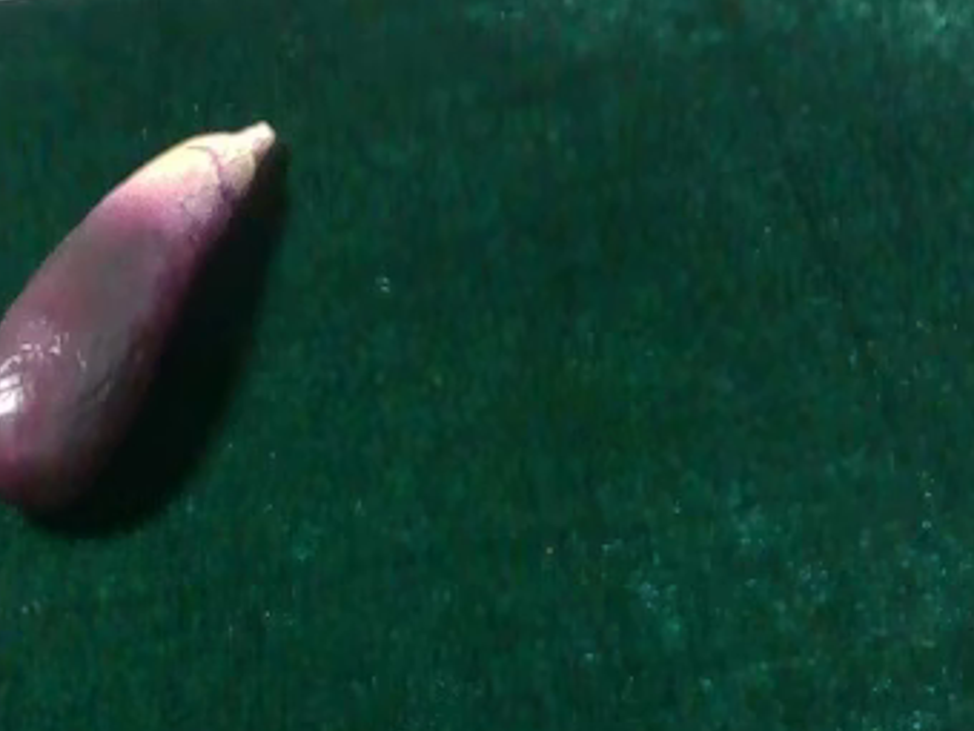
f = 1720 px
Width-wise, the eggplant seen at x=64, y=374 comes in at 4.0 centimetres.
